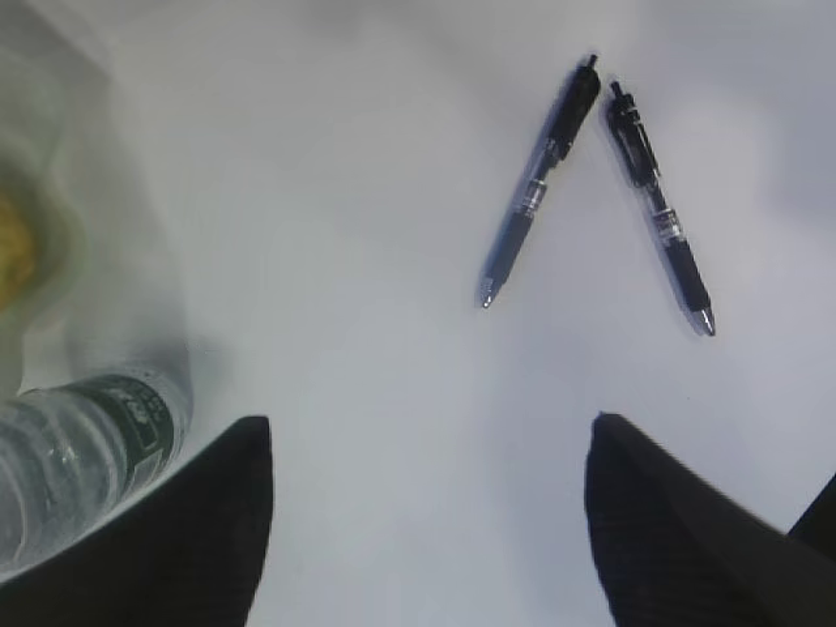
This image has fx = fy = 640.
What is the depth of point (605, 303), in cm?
34.9
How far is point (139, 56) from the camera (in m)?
0.347
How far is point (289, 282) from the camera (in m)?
0.347
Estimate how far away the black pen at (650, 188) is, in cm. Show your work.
True size ~ 14.1 cm
Edge pixels: (611, 86), (705, 331)
Apparent size = sqrt((705 - 611)**2 + (331 - 86)**2) = 262 px
Depth = focal length * true size / apparent size = 640 * 14.1 / 262 = 34.4 cm
